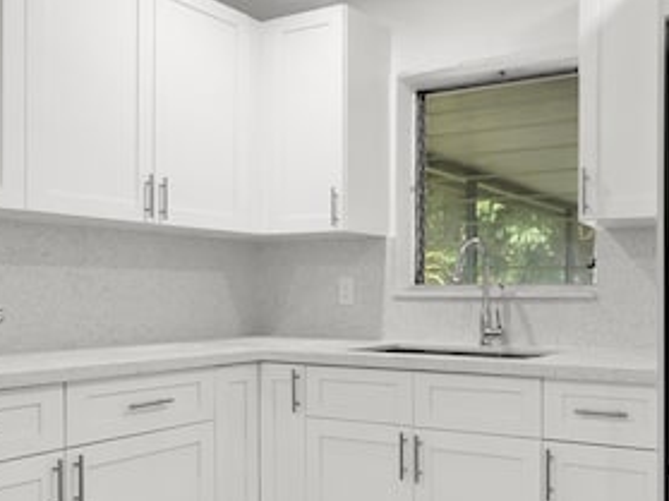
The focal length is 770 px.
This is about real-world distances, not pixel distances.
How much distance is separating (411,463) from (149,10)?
74.0 inches

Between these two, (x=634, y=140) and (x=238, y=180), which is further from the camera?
(x=238, y=180)

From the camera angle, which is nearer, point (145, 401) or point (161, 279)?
point (145, 401)

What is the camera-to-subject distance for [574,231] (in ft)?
9.66

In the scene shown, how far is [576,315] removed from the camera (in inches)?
113

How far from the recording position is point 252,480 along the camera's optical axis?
2889mm

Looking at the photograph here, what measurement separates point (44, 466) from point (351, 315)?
157cm

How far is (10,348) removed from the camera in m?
2.89

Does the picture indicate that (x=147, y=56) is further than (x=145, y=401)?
Yes

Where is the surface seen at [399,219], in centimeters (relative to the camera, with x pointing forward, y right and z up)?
(340, 29, 13)

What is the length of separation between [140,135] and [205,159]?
1.02 ft

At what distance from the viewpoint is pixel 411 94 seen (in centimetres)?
344

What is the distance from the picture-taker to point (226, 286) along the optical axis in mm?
3731

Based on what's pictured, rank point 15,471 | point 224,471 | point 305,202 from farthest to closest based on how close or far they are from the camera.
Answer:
point 305,202 > point 224,471 > point 15,471

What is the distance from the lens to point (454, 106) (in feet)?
11.1

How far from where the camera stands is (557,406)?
86.9 inches

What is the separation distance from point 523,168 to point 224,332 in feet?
5.21

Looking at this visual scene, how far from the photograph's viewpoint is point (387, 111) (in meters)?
3.43

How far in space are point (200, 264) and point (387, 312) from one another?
2.88 feet

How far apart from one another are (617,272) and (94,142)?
190 centimetres

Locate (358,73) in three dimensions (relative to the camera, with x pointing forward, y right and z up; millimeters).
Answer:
(3272, 115, 725)

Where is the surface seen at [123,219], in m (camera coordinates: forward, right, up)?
(2.91, -0.73, 0.10)

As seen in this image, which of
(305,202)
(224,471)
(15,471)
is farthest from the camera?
(305,202)
